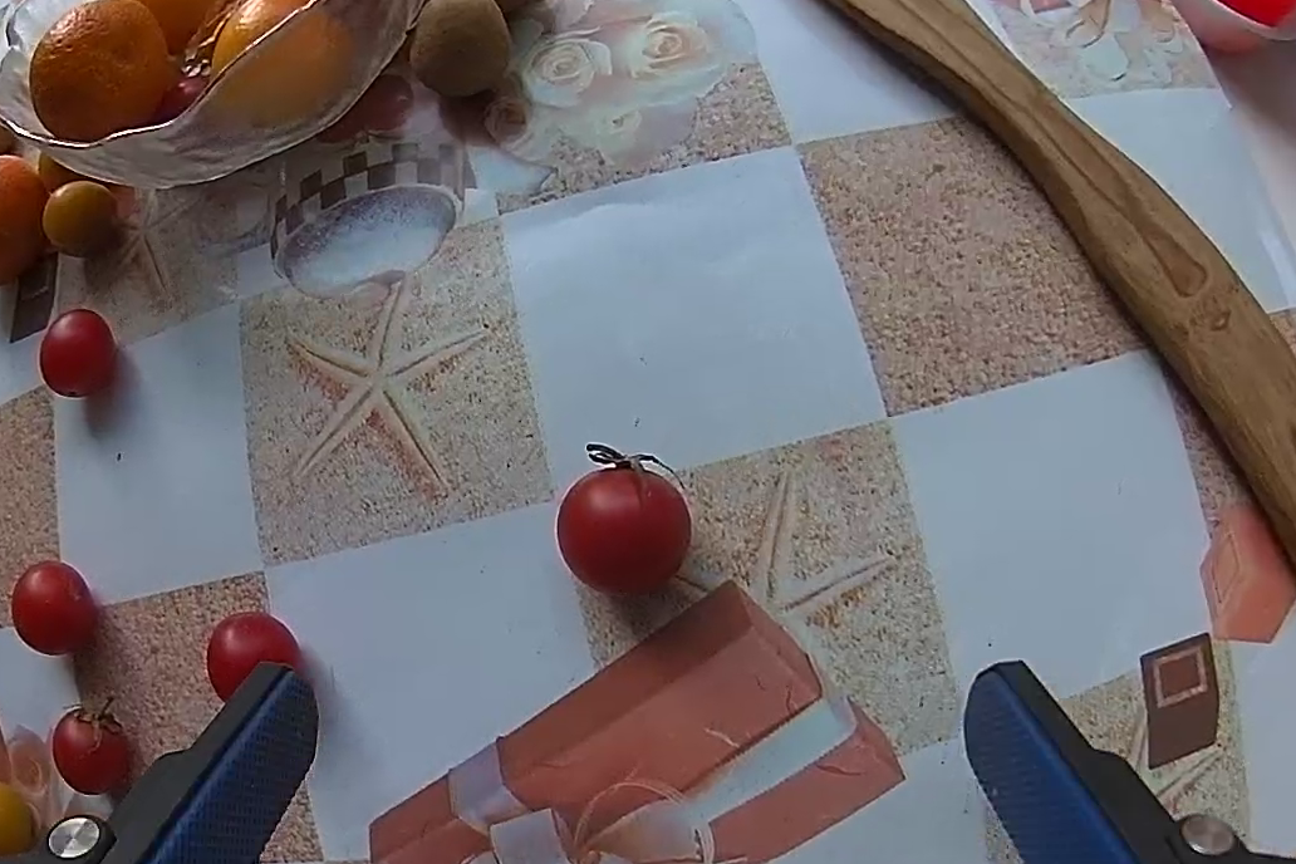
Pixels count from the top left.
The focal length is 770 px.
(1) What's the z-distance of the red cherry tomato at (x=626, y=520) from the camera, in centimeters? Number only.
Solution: 12.7
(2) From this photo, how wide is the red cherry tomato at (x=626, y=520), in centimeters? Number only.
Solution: 2.3
